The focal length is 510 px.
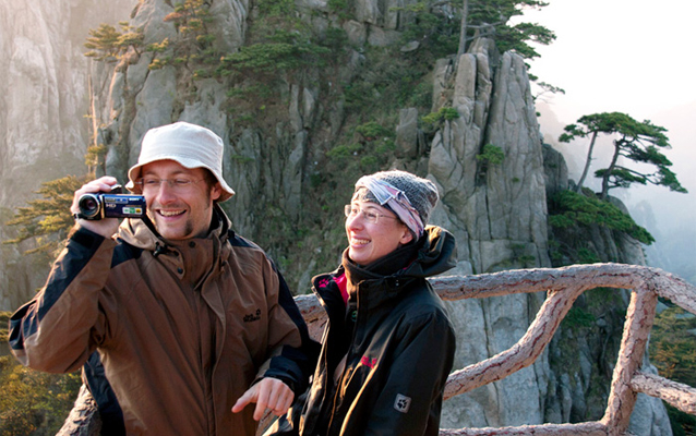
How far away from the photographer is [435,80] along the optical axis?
20.7 m

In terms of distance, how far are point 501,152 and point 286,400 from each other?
1817 cm

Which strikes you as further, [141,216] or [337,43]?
[337,43]

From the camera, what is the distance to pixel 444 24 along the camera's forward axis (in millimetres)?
22766

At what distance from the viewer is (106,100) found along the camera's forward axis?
78.2 ft

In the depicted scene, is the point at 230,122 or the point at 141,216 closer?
the point at 141,216

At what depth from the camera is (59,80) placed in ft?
140

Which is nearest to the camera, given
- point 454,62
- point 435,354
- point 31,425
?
point 435,354

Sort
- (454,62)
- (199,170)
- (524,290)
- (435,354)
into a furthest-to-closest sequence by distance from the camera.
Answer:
1. (454,62)
2. (524,290)
3. (199,170)
4. (435,354)

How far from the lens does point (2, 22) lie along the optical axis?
132ft

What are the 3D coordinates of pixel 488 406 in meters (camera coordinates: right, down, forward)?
(4.62, 6.20, 16.97)

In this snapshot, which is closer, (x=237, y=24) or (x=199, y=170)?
(x=199, y=170)

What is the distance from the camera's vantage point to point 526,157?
64.8 feet

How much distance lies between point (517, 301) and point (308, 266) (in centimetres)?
812

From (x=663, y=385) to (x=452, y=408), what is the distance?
15314mm

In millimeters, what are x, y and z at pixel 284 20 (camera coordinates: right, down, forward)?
(-2754, -8544, 22219)

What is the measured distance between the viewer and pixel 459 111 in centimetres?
1916

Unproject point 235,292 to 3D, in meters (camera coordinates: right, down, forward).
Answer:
(-0.42, 0.27, 1.89)

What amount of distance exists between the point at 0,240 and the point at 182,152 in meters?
37.2

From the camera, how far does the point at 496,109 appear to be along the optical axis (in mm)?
19609

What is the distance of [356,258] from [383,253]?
10 cm

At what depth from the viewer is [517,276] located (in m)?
2.89

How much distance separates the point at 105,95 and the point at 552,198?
67.5 feet
